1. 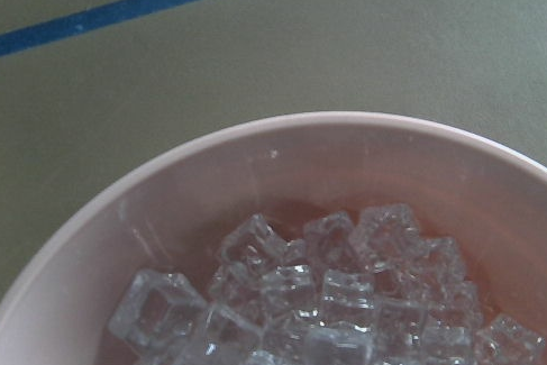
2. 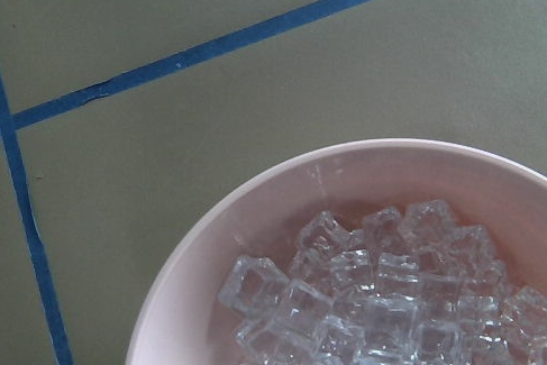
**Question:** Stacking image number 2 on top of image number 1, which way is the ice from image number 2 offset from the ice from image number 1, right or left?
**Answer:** Right

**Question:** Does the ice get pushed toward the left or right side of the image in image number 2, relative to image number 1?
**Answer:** Right

